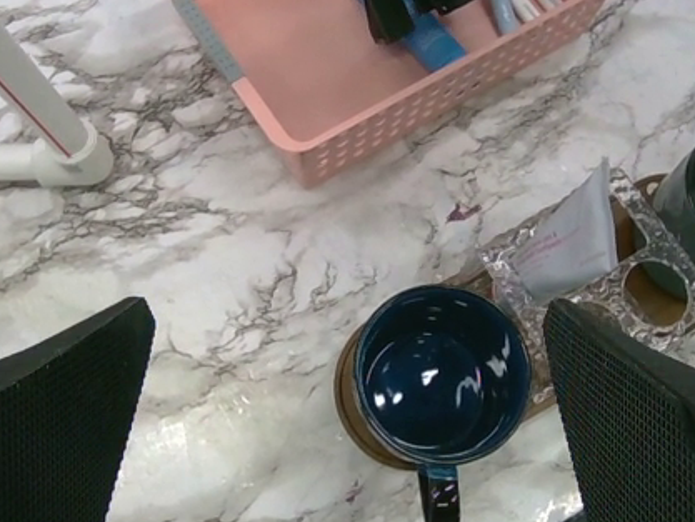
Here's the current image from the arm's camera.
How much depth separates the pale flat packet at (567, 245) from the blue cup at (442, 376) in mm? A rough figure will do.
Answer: My estimate is 104 millimetres.
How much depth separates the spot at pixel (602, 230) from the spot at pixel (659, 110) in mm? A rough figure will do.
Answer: My estimate is 228 millimetres.
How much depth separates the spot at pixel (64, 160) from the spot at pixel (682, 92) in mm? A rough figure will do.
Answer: My estimate is 79 millimetres.
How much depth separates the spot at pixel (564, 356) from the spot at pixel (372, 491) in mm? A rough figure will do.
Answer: My estimate is 278 millimetres.
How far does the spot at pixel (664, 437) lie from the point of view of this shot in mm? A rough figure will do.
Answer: Looks like 89 millimetres.
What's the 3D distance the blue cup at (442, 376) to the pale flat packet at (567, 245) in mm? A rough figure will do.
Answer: Straight line: 137 millimetres.
